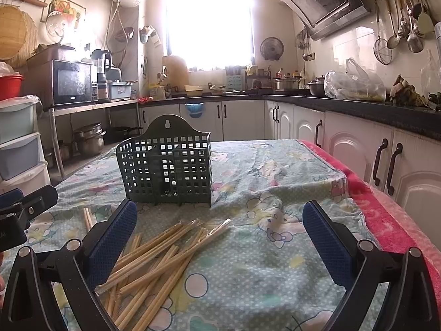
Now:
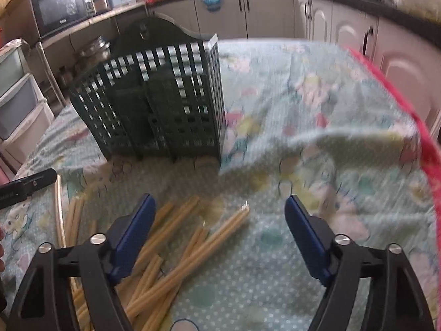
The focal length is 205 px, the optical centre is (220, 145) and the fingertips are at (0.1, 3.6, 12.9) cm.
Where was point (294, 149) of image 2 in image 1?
[255, 195]
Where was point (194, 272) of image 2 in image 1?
[199, 250]
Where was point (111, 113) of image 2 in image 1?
[139, 171]
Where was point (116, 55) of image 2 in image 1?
[145, 136]
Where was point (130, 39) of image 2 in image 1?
[157, 128]
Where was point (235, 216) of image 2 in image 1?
[223, 224]
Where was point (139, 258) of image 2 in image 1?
[162, 246]
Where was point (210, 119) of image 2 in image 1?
[206, 179]
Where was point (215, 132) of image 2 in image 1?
[209, 187]
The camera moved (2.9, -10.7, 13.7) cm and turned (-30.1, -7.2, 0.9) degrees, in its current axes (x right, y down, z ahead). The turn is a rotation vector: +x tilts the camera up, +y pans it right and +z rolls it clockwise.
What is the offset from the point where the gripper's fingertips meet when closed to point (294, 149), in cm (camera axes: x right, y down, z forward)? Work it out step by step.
In image 1: (255, 195)
Lens distortion: small
With the camera's turn undone = (255, 195) rotated by (30.1, 7.2, -0.9) degrees = (283, 84)
Parallax in y = 84 - 149 = -65 px
Pixels from centre = 84 - 145 = -61 px
Depth = (focal length * move down - pixels from centre * move ahead) / parallax = (205 * (-10.7) - (-61) * 13.7) / (-65) = (-2193.5 - (-835.7)) / (-65) = -1357.8 / (-65) = 20.9 cm
Right of the camera ~ 7.9 cm
Down from the camera ~ 0.4 cm
From the fingertips = (right, down, depth) - fingertips = (7.9, 0.4, 20.9) - (0.1, 3.6, 12.9) = (7.8, -3.2, 8.0) cm
Is that point where the fingertips would close? no
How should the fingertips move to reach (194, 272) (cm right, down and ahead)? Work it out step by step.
In image 1: (199, 250)
Lens distortion: large, but it has little effect on this depth
With the camera's turn undone = (199, 250) rotated by (30.1, 7.2, -0.9) degrees = (227, 134)
Parallax in y = 134 - 272 = -138 px
Pixels from centre = 134 - 145 = -11 px
Depth = (focal length * move down - pixels from centre * move ahead) / parallax = (205 * (-10.7) - (-11) * 13.7) / (-138) = (-2193.5 - (-150.7)) / (-138) = -2042.8 / (-138) = 14.8 cm
Right of the camera ~ -2.2 cm
Down from the camera ~ 10.6 cm
From the fingertips = (right, down, depth) - fingertips = (-2.2, 10.6, 14.8) - (0.1, 3.6, 12.9) = (-2.3, 7.0, 1.9) cm
Is that point where the fingertips would close? no
